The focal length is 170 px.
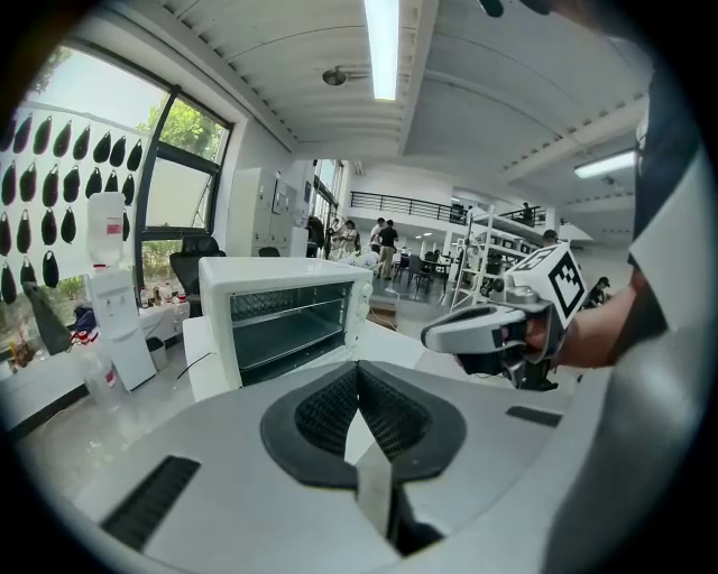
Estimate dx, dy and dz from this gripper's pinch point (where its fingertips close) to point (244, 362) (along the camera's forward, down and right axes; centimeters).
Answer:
(17.7, 11.1, -23.9)

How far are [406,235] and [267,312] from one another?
526.8cm

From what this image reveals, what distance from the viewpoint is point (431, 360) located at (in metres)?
1.658

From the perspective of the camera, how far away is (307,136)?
2305 mm

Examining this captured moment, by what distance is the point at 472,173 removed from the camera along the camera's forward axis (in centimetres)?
222.6

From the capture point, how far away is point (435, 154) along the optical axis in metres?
2.211

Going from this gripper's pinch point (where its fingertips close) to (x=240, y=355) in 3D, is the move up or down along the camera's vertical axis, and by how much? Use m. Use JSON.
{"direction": "down", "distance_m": 0.106}

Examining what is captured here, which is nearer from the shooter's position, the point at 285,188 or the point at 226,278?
the point at 226,278

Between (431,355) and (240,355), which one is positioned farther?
(431,355)

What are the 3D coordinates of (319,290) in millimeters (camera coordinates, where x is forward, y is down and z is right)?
(574, 30, -132)

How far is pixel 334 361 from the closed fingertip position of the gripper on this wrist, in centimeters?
38.5

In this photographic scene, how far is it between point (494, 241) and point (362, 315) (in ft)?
9.148

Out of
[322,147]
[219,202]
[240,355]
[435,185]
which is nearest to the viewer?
[240,355]

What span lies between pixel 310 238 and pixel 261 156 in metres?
2.124

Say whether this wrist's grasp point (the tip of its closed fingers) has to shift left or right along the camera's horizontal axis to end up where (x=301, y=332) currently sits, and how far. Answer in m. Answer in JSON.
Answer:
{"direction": "left", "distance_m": 0.170}

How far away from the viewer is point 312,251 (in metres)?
3.731

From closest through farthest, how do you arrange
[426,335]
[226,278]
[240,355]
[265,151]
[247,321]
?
[426,335] < [226,278] < [240,355] < [247,321] < [265,151]

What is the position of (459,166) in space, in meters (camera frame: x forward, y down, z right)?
(2.213, -1.915, 1.677)

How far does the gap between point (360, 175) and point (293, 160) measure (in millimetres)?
2744

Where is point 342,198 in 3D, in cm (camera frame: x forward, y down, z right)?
(484.3, -255.3, -45.1)

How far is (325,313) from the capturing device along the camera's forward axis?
0.558 meters

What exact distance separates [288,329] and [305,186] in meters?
3.880

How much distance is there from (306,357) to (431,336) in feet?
1.249

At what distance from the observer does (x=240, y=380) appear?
0.260m

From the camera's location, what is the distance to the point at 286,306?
1.915ft

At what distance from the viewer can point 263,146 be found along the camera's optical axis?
72.82 inches
